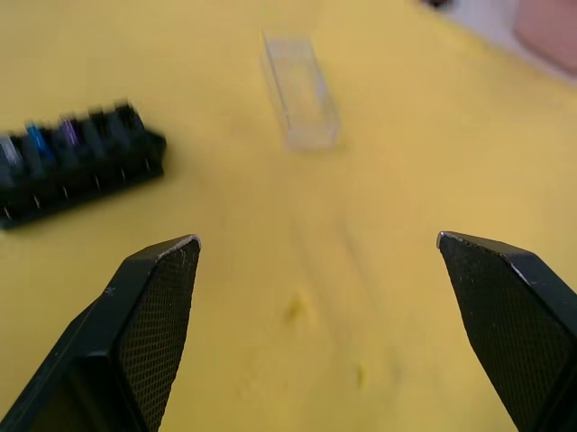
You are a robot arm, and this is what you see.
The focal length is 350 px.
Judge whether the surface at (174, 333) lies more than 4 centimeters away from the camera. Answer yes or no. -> yes
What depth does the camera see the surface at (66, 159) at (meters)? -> 0.187 meters
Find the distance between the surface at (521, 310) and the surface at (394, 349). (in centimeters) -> 12.8 centimeters
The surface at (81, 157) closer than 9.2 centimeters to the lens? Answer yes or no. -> no
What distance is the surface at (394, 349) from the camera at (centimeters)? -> 18.4 centimeters
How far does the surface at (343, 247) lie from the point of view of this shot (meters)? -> 0.215 meters
